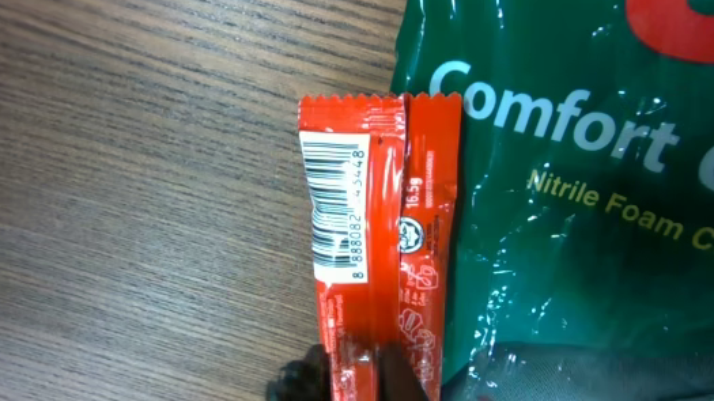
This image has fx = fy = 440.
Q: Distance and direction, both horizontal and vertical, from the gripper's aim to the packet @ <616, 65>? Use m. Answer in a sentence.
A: In the plane normal to the approach direction, the tool must move to align with the packet @ <616, 65> by 0.045 meters right and 0.062 meters up.
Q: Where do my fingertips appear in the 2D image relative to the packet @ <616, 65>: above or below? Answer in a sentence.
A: The fingertips appear below the packet @ <616, 65> in the 2D image.
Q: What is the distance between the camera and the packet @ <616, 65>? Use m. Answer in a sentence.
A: In camera coordinates, the packet @ <616, 65> has a depth of 0.075 meters.
